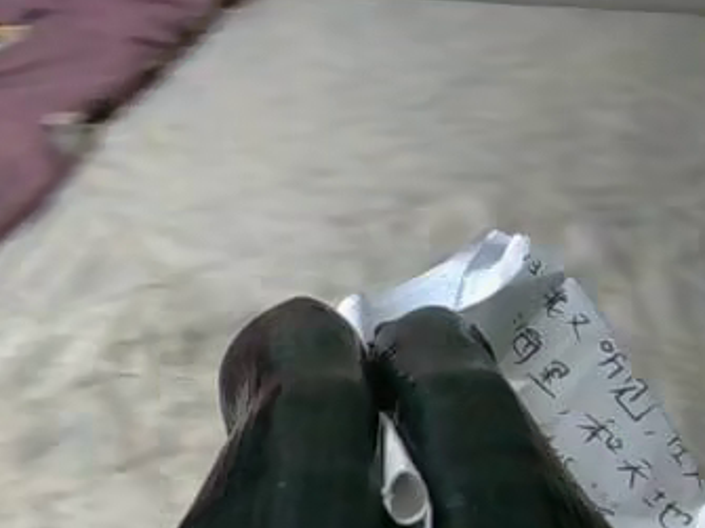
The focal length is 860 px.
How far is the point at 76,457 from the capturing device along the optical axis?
551 mm

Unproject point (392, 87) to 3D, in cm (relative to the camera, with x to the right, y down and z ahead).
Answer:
(4.6, -20.9, 103.6)

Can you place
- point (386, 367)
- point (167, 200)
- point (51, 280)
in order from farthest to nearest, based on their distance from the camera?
point (167, 200)
point (51, 280)
point (386, 367)

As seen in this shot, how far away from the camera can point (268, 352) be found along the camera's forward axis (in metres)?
0.082

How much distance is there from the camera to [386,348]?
0.091 meters

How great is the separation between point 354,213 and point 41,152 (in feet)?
1.080

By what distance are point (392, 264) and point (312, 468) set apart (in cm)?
67.8

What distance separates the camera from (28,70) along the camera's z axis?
100.6 cm

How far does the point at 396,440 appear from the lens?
0.071m

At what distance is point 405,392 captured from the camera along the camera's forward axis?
3.07 inches

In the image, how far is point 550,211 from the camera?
813 millimetres

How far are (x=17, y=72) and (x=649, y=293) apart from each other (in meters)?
0.750

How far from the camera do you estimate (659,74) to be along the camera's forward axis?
106.5cm

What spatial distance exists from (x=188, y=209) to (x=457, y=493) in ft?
2.527

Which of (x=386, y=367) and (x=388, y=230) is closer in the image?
(x=386, y=367)

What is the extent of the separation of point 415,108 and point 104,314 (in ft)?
1.535

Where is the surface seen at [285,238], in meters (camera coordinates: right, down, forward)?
(-0.062, -0.022, 0.773)

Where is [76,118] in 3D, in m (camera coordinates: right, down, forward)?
(-0.301, -0.158, 0.923)

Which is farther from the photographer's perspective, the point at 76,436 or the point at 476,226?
the point at 476,226

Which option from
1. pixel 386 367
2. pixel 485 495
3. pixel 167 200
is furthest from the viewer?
pixel 167 200

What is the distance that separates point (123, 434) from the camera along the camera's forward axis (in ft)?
1.868

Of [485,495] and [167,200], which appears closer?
[485,495]

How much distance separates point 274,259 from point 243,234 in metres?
0.051
